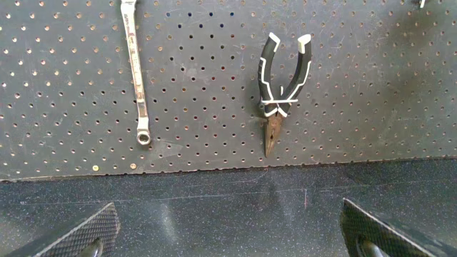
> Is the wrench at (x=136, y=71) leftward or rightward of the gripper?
left
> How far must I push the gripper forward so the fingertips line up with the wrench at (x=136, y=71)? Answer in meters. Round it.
0.21 m
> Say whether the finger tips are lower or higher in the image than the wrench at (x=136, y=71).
lower
